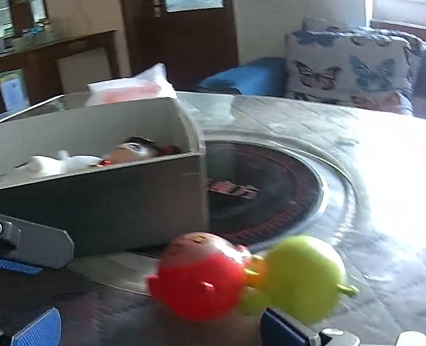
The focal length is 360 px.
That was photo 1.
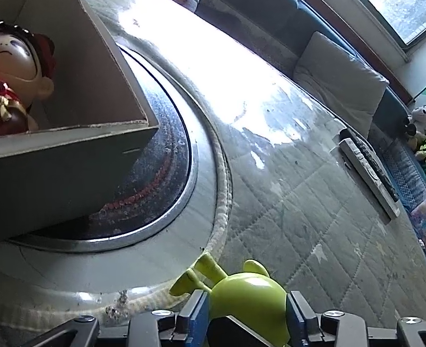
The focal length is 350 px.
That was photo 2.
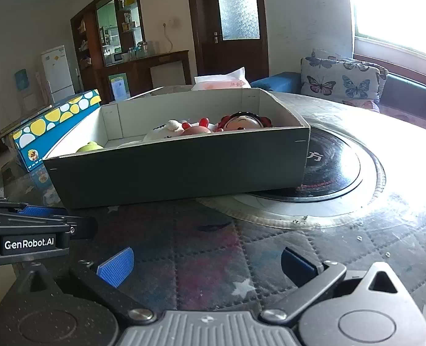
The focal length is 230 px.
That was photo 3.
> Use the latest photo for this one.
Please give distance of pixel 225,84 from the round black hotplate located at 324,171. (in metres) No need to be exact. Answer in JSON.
{"answer_m": 0.28}
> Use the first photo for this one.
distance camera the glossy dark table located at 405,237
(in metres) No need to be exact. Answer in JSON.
{"answer_m": 0.26}
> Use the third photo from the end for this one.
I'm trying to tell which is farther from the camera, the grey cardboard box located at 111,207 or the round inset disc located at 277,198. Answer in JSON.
{"answer": "round inset disc"}
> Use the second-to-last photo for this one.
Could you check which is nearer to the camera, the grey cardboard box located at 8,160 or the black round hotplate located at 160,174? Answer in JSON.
{"answer": "grey cardboard box"}
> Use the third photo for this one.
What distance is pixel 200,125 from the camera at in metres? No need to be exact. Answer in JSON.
{"answer_m": 0.27}
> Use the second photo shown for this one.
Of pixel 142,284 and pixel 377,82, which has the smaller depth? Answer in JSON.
{"answer": "pixel 142,284"}
